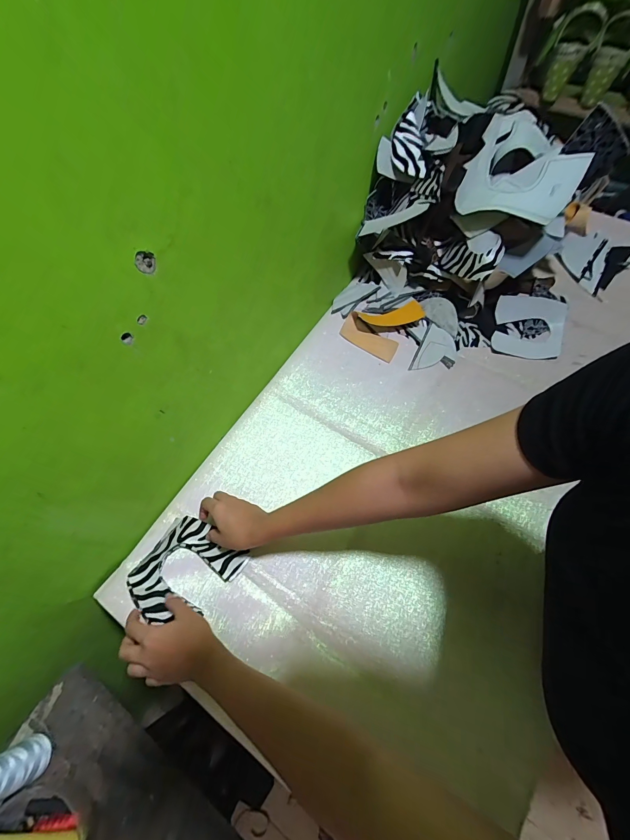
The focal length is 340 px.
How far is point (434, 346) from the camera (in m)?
0.65
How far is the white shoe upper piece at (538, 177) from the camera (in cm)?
53.4
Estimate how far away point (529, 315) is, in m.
0.63
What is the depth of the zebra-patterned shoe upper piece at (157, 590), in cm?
50.4
